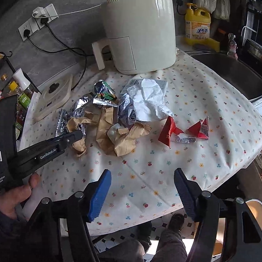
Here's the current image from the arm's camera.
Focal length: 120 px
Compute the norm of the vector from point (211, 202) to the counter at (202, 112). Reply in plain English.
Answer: Close to 22.5 cm.
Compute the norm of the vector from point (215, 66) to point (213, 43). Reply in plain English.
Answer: Close to 12.3 cm.
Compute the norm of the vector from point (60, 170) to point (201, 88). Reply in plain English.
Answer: Close to 39.2 cm.
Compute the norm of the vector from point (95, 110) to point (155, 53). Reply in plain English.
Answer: Close to 22.9 cm.
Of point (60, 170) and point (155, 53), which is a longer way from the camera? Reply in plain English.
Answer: The more distant is point (155, 53).
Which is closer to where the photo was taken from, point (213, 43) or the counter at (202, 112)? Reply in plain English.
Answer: the counter at (202, 112)
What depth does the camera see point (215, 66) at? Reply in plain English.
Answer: The depth is 45.4 cm.
